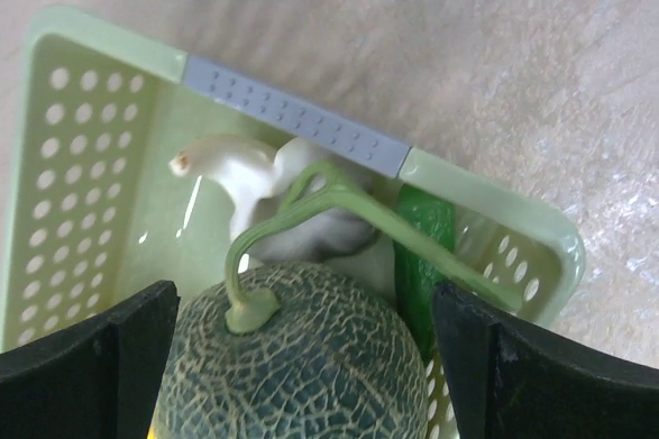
Prompt: Does the pale green tray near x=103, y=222 sit on the left-hand side of the gripper in this picture? Answer yes or no.
Response: Yes.

Prompt: The pale green tray — how far ahead of the fingertips along the approach axis? Answer in a sentence.
Response: In the pointing direction, the distance still to close between the jaws and the pale green tray is 8.0 cm.

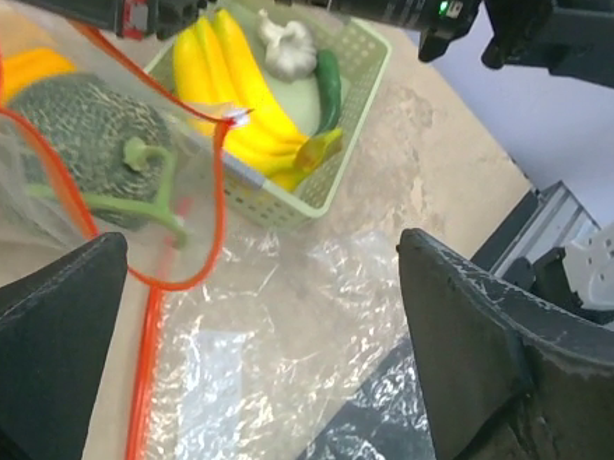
Prompt: Does the netted green melon sit on the left-hand side of the gripper in this picture? Answer yes or no.
Response: Yes.

Prompt: The netted green melon — how far ahead of the fingertips along the approach axis? Answer in a sentence.
Response: In the pointing direction, the distance still to close between the jaws and the netted green melon is 15.3 cm.

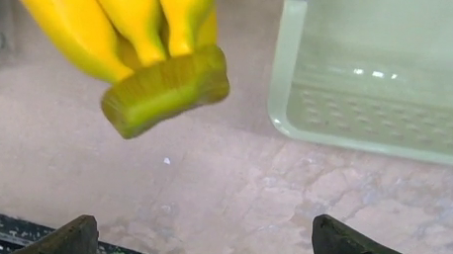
Prompt: Does the pale green tray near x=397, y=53 sit on the left-hand side of the gripper in this picture? Answer yes or no.
Response: No.

Prompt: The pale green tray — how far ahead of the fingertips along the approach axis? Answer in a sentence.
Response: In the pointing direction, the distance still to close between the jaws and the pale green tray is 14.1 cm.

